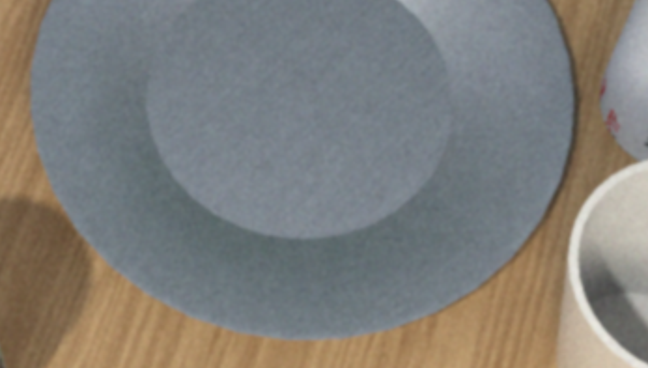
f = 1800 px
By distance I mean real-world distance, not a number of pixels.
direct distance point (x=286, y=174)–point (x=148, y=92): 0.069 m.
direct distance point (x=75, y=81)–point (x=96, y=139): 0.028 m.
direct distance point (x=544, y=111)–point (x=501, y=159): 0.028 m.
point (x=148, y=92) depth: 0.760 m.
depth to point (x=75, y=81): 0.750 m.
point (x=501, y=159) camera distance: 0.749 m.
point (x=340, y=303) z-depth: 0.716 m.
